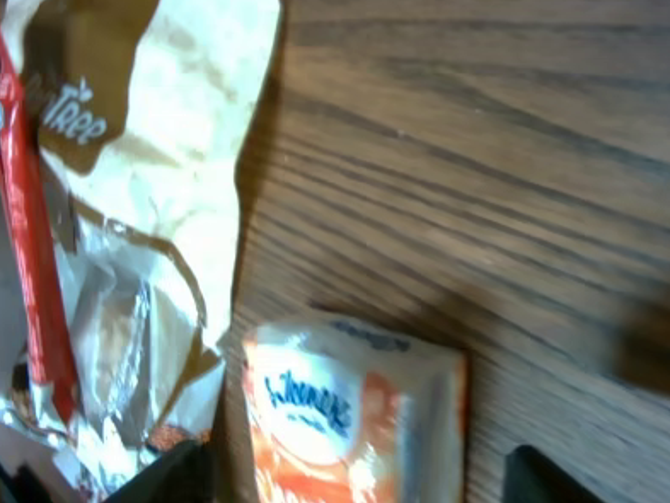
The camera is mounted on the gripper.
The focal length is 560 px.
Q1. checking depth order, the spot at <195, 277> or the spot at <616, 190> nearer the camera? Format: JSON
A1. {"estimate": "spot at <616, 190>"}

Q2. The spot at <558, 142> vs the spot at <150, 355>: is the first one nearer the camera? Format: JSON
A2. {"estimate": true}

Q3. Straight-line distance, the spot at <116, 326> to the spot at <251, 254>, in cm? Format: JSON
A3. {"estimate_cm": 5.9}

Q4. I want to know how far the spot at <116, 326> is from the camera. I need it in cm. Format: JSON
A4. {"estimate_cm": 19.2}

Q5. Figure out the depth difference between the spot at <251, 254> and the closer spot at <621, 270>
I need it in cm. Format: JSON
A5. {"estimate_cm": 7.4}

